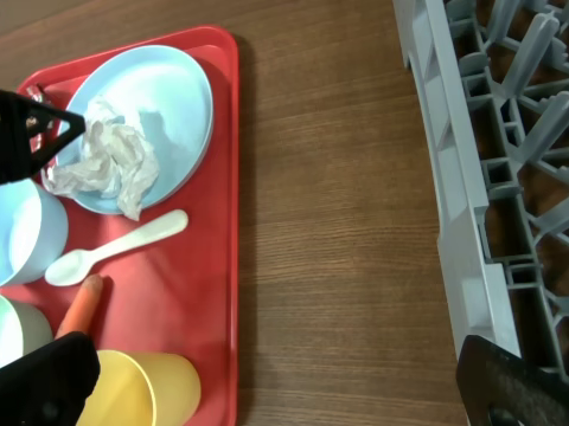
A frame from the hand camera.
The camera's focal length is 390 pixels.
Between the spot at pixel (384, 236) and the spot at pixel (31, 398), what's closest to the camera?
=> the spot at pixel (31, 398)
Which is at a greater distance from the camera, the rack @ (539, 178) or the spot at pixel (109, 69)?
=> the spot at pixel (109, 69)
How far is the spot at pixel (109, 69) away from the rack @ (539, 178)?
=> approx. 418 mm
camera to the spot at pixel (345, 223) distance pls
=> approx. 317 mm
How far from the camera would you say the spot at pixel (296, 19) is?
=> approx. 383 mm
